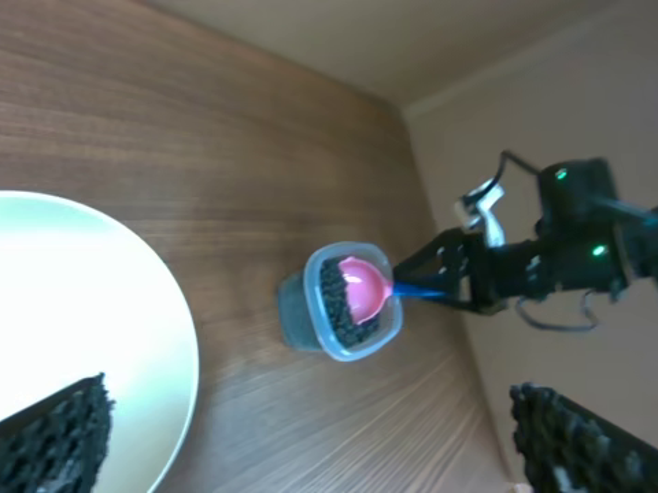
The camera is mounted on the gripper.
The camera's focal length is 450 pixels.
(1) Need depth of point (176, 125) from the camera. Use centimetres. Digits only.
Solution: 43.9
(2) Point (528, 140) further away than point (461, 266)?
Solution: Yes
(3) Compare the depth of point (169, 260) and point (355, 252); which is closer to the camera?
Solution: point (169, 260)
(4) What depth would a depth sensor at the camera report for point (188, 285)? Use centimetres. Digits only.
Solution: 39.7
